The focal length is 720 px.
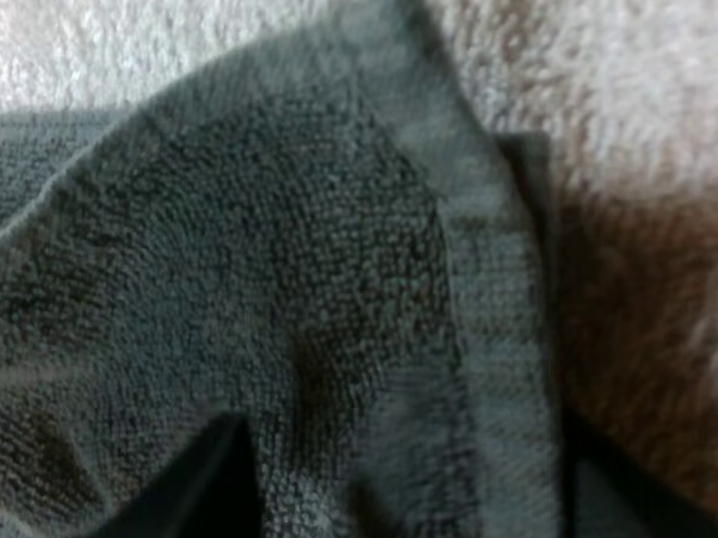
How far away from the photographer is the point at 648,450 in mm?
107

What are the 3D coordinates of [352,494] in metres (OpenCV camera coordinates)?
(-0.001, 0.040, 0.129)

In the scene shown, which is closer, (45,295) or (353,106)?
(353,106)

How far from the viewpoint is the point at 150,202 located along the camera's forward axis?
0.142 metres

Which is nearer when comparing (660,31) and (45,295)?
(660,31)

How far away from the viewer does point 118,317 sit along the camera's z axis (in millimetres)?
154

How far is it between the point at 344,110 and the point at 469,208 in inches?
1.05

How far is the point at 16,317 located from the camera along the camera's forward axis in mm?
163

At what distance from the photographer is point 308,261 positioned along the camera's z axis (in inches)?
4.98

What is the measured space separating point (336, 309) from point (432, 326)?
0.061 feet

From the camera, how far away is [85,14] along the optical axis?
15.6 cm

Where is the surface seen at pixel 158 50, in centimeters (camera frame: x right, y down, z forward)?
(-3.9, -4.3, 14.5)

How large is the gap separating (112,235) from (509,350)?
8.5 centimetres

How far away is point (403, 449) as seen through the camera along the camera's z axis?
0.400 ft

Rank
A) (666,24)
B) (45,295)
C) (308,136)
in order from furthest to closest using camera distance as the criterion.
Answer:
(45,295) > (308,136) > (666,24)

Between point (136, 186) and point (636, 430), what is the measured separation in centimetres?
9.9

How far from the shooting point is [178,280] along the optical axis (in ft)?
0.474

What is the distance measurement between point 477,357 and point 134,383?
0.082 meters

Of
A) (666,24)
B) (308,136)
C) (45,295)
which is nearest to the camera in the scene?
(666,24)

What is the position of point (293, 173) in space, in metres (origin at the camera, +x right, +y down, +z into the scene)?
(-0.011, -0.016, 0.126)

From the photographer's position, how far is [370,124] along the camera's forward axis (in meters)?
0.116

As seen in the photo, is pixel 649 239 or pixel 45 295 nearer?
pixel 649 239

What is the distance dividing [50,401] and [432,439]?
0.325 ft
